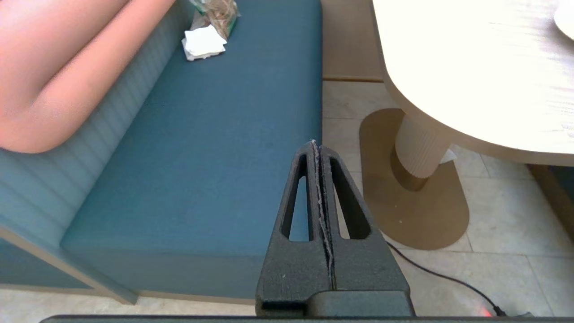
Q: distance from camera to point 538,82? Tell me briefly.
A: Roughly 380 millimetres from the viewpoint.
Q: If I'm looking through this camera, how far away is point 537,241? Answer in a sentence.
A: The depth is 957 millimetres.
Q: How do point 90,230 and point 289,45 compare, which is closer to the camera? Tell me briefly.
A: Point 90,230, by the look of it.
